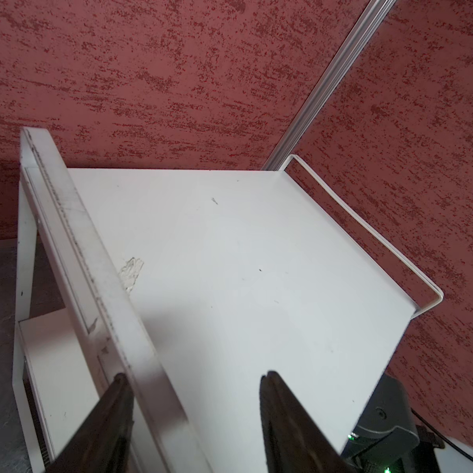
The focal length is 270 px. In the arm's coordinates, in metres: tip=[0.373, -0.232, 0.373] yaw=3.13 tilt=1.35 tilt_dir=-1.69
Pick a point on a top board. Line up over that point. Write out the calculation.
Top board: at (231, 266)
Going straight down, the gripper lands at: (169, 411)
Gap right in the picture ≈ 0.036 m
Gap up in the picture ≈ 0.084 m
Picture right, in the arm's axes = (cos(yaw), sin(yaw)) = (cos(3.13), sin(3.13)) = (-1.000, 0.012)
Picture up, in the arm's axes = (-sin(yaw), cos(yaw)) = (-0.012, -1.000)
Move = gap right * picture right + gap up * picture up = 0.036 * (-1.000, 0.012) + 0.084 * (-0.012, -1.000) = (-0.037, -0.084) m
Goal = tip + move = (0.373, -0.232) + (-0.037, -0.084) = (0.336, -0.316) m
Distance to move = sqrt((-0.037)^2 + (-0.084)^2) = 0.092 m
Already lined up (within 0.02 m)? 0.092 >= 0.02, so no
